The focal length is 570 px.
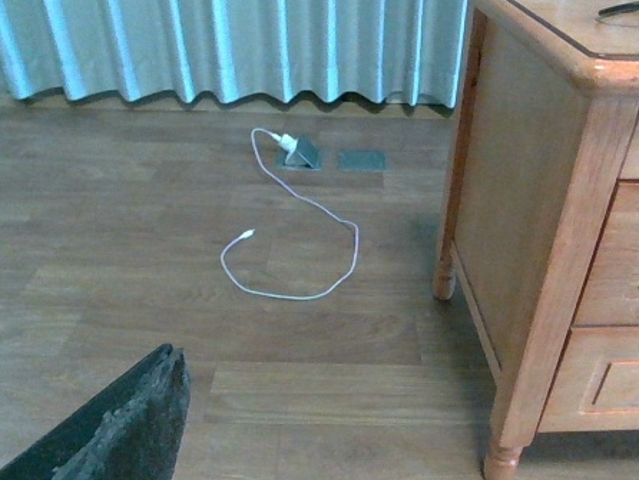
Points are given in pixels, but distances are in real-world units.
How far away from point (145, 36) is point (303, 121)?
1.727ft

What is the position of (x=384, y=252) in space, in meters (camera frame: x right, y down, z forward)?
(0.131, 0.026, 1.130)

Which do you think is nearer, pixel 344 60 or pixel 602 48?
pixel 602 48

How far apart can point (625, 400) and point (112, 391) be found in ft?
2.040

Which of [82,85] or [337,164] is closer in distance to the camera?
[337,164]

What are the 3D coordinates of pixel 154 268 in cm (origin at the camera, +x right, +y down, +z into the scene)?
(-31.0, 5.4, 109.8)

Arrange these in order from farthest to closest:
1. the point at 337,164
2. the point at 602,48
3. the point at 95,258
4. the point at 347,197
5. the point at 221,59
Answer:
the point at 221,59 > the point at 337,164 > the point at 347,197 > the point at 95,258 > the point at 602,48

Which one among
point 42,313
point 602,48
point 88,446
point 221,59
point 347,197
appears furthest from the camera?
point 221,59

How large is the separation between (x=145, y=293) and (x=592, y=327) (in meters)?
0.763

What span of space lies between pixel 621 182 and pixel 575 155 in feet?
0.165

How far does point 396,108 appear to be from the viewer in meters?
1.877

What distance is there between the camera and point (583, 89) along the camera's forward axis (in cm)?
38.2

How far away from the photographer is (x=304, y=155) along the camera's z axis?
152.3 centimetres

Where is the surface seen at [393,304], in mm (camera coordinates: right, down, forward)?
(130, 112, 989)

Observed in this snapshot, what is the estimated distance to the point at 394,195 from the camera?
1345 mm

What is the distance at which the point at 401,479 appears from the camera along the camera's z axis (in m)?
0.692

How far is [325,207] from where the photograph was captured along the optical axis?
1299 mm

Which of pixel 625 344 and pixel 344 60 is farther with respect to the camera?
pixel 344 60

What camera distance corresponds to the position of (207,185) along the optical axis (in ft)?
4.584

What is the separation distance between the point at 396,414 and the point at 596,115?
1.688 feet

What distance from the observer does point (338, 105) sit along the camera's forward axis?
6.234 ft

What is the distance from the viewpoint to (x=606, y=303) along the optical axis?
502mm

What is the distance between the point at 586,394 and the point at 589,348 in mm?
69
